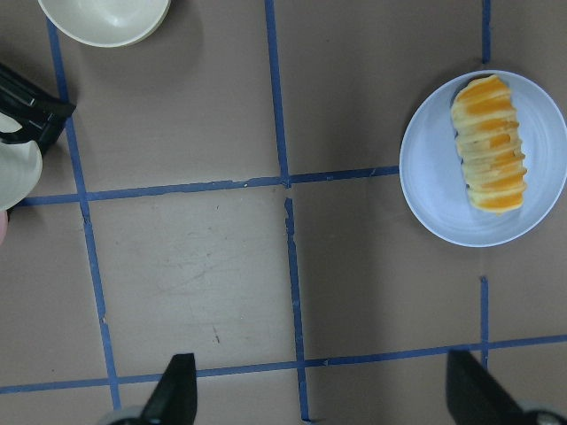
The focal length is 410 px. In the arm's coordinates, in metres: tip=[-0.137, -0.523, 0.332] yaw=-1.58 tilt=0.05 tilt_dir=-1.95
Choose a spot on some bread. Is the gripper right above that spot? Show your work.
Bread: pixel (483, 111)
Where the gripper would land: (285, 225)
Offset right in the image ≈ 0.213 m
Offset up in the image ≈ 0.127 m
Image right, in the arm's axes = (cos(yaw), sin(yaw)) = (cos(-1.58), sin(-1.58)) = (-0.009, -1.000)
Image up, in the arm's axes = (-sin(yaw), cos(yaw)) = (1.000, -0.009)
Move = offset right × image right + offset up × image up = 0.213 × (-0.009, -1.000) + 0.127 × (1.000, -0.009) = (0.125, -0.214) m
Goal = tip + move = (-0.137, -0.523) + (0.125, -0.214) = (-0.012, -0.737) m
Length of the move = √(0.125² + (-0.214)²) = 0.248 m
Lined up (within 0.02 m)? 0.248 ≥ 0.02, so no
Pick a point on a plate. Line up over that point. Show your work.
Plate: pixel (434, 188)
Where the gripper would land: (285, 225)
Offset right in the image ≈ 0.180 m
Offset up in the image ≈ 0.042 m
Image right, in the arm's axes = (cos(yaw), sin(yaw)) = (cos(-1.58), sin(-1.58)) = (-0.009, -1.000)
Image up, in the arm's axes = (-sin(yaw), cos(yaw)) = (1.000, -0.009)
Move = offset right × image right + offset up × image up = 0.180 × (-0.009, -1.000) + 0.042 × (1.000, -0.009) = (0.040, -0.180) m
Goal = tip + move = (-0.137, -0.523) + (0.040, -0.180) = (-0.097, -0.703) m
Length of the move = √(0.040² + (-0.180)²) = 0.184 m
Lined up to begin with (within 0.02 m)? 0.184 ≥ 0.02, so no
